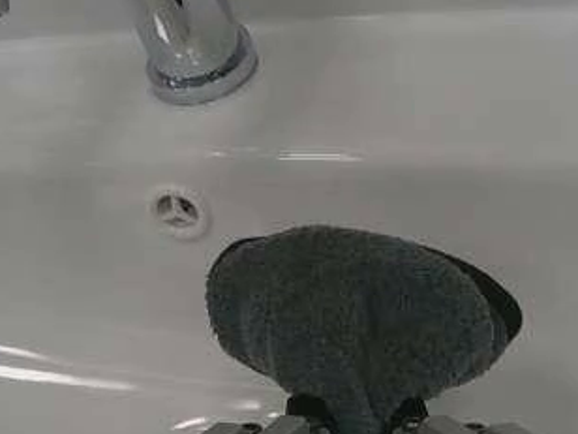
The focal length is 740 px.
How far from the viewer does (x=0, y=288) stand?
37.0 cm

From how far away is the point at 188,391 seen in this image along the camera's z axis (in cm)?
36.0

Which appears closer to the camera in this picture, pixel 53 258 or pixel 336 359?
pixel 336 359

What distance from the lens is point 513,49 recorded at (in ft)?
1.007

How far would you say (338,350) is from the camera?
16.9 cm

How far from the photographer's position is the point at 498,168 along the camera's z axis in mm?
270

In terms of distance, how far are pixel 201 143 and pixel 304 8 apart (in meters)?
0.086

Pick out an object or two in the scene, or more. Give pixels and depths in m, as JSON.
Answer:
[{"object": "towel", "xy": [353, 320], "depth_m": 0.171}]

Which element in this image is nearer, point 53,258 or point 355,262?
point 355,262

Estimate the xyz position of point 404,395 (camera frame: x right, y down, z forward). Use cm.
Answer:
(2.7, 4.1, 16.8)

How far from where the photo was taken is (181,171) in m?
0.310

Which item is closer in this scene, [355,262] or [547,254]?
[355,262]

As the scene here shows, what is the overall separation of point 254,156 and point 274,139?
11mm

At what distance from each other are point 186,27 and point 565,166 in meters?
0.163

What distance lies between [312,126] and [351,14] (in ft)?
0.226

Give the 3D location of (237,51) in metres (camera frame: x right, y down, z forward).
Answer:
(-0.023, -0.073, 0.328)

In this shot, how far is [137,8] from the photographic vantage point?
308mm

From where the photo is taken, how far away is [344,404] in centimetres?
16.5
